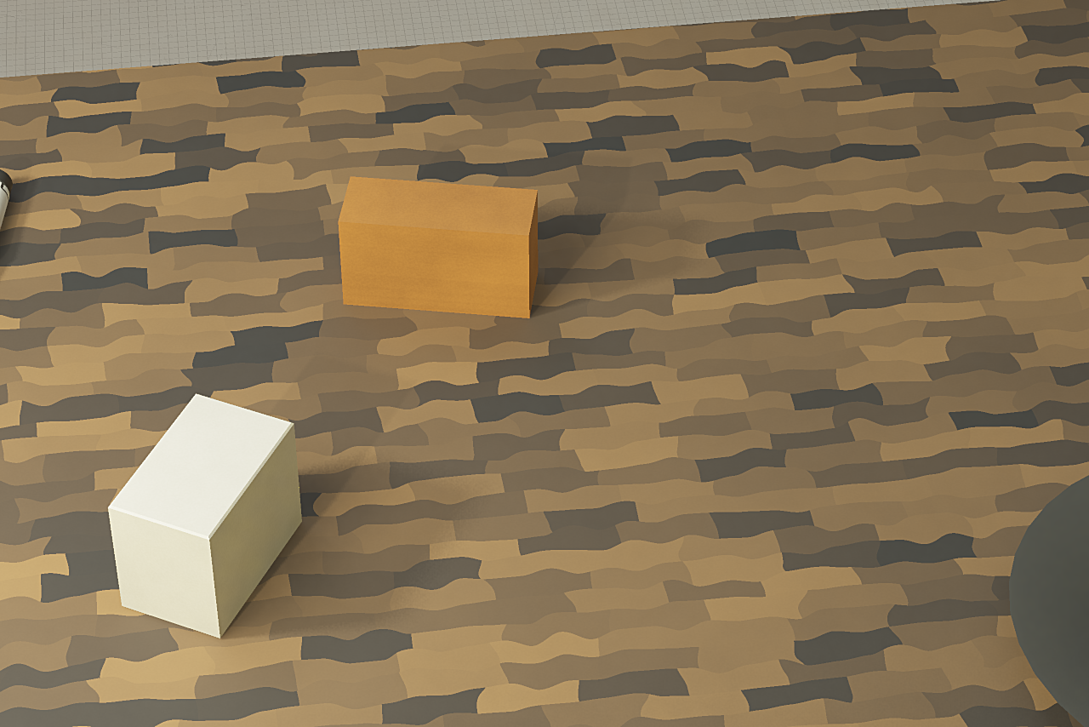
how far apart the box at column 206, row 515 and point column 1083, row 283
The vector from the box at column 206, row 515 to point column 1083, row 283 has a length of 0.41 metres.
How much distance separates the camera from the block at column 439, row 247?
The depth of the block at column 439, row 247 is 1.25 metres.
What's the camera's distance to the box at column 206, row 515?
Measured from the camera, the box at column 206, row 515 is 1.10 metres away.
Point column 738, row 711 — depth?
Measured from the camera, point column 738, row 711 is 1.10 metres away.
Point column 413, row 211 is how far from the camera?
The depth of point column 413, row 211 is 1.25 metres.
